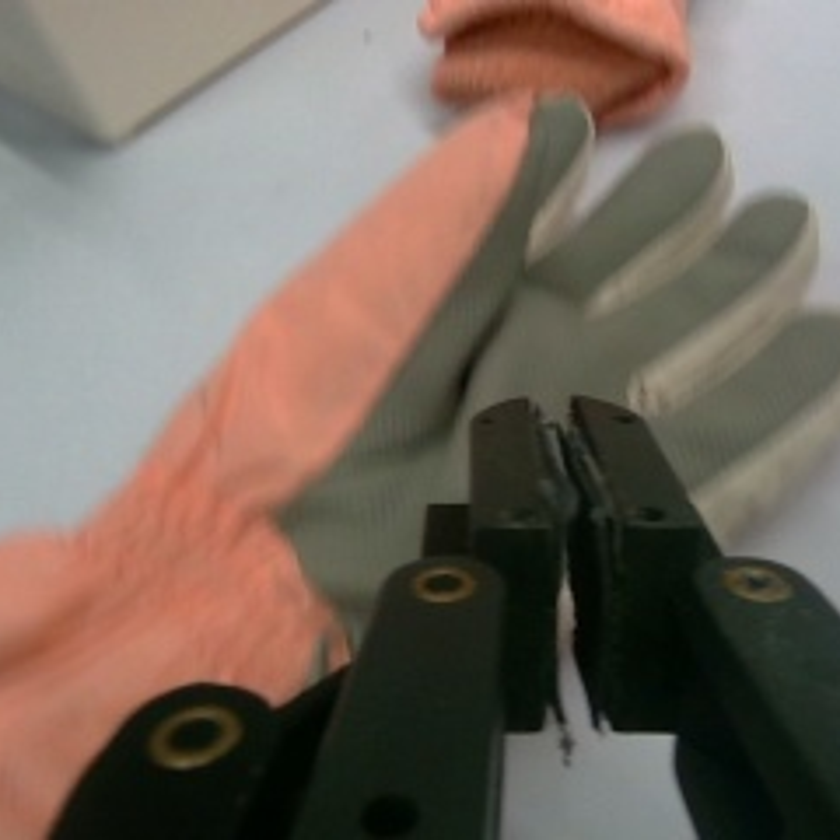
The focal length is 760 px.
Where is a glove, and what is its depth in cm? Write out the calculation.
Pixel: (603, 50)
Edges: (439, 63), (687, 63)
Apparent size = 687 - 439 = 248 px
Actual size ≈ 7.9 cm
Distance = focal length · actual size / apparent size = 760 · 7.9 / 248 = 24.2 cm
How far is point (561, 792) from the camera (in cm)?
14.6
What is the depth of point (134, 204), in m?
0.268
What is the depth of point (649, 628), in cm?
7.8
